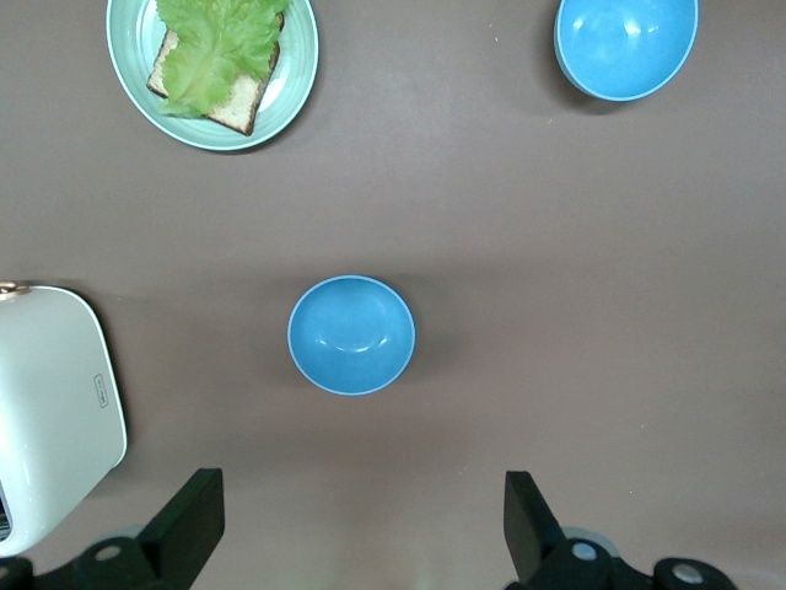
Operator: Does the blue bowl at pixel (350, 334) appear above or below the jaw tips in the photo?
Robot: In the photo, the blue bowl at pixel (350, 334) is above the jaw tips.
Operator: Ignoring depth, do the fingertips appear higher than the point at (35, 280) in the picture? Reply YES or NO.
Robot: NO.
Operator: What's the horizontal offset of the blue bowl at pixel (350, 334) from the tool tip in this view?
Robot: My estimate is 1.7 inches left.
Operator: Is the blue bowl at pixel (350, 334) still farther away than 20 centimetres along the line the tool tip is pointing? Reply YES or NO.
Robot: YES
